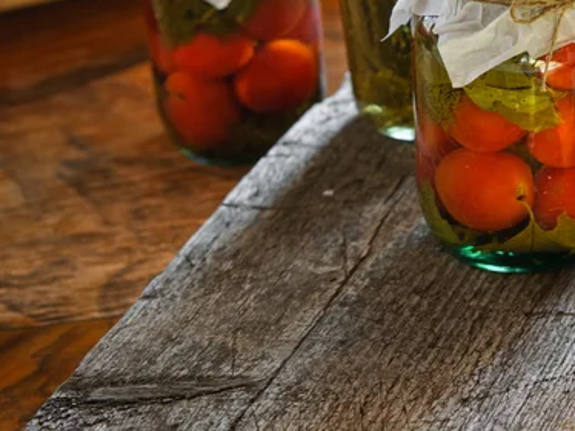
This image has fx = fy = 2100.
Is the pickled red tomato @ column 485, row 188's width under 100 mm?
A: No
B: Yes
B
